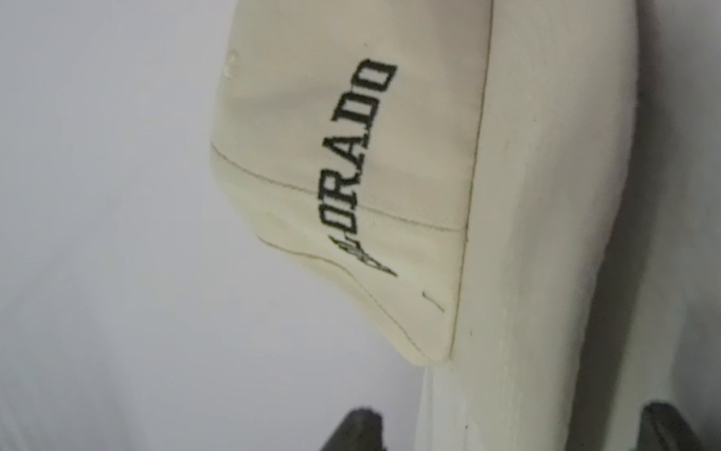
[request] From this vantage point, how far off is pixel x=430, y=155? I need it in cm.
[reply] about 16.6 centimeters
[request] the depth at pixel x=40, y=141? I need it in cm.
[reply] about 30.2 centimeters
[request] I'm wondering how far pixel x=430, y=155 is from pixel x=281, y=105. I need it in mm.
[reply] about 55 millimeters
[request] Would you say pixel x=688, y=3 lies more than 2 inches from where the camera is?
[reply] yes
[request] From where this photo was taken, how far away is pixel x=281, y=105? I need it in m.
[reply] about 0.189 meters
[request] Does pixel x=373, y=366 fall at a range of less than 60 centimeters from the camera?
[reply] yes
